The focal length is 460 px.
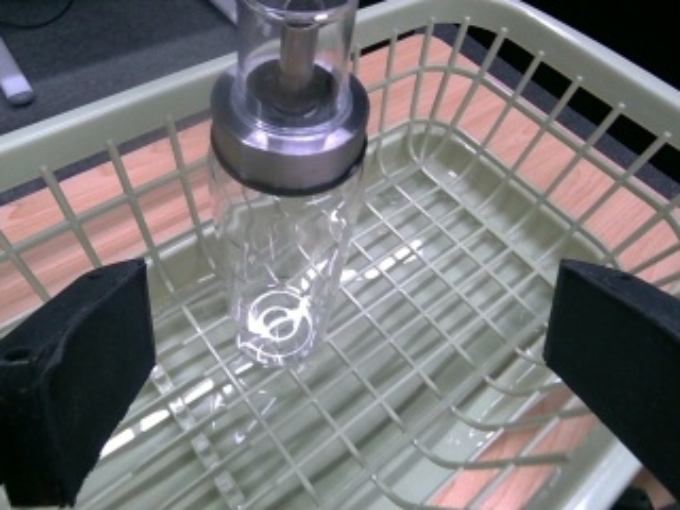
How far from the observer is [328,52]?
119mm

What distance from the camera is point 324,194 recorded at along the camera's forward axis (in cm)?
14.8

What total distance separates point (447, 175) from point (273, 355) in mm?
205

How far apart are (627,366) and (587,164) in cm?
42.6

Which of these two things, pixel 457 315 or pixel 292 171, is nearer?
pixel 292 171

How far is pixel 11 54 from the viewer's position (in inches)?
55.46

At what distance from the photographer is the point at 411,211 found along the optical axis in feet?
1.146

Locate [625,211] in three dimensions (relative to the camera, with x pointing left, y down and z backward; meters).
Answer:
(-0.247, -0.038, -0.419)

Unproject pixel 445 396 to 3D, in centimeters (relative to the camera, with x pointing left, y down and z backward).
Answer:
(-6.3, 8.6, -28.5)

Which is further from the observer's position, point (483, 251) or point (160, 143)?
point (160, 143)

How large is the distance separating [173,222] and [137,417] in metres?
0.157

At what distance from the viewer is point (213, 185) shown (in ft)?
0.523

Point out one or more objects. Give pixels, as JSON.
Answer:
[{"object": "glass bottle", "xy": [283, 213]}]

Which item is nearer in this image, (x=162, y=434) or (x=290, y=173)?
(x=290, y=173)

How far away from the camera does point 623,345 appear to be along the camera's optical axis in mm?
79

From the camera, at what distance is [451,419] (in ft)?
0.947

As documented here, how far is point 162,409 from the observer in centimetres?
24.6

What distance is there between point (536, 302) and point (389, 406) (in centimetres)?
12.7
